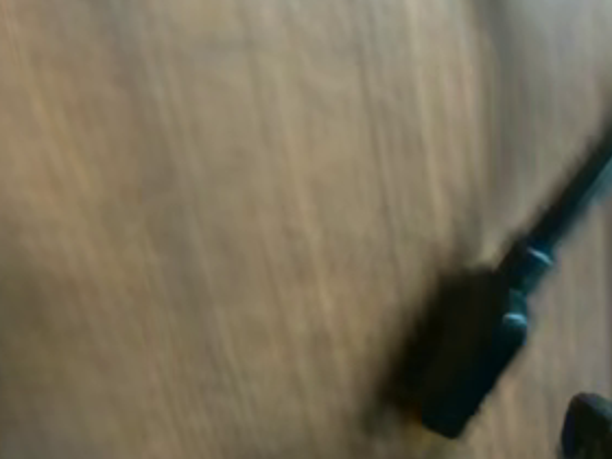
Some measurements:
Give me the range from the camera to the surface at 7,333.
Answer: 0.098 metres, roughly.
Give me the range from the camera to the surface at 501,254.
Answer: 0.112 metres, roughly.
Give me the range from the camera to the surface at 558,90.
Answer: 0.106 metres, roughly.
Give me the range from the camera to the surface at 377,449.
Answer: 0.119 metres, roughly.
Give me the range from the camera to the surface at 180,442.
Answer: 0.110 metres, roughly.
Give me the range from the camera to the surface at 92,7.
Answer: 0.087 metres, roughly.
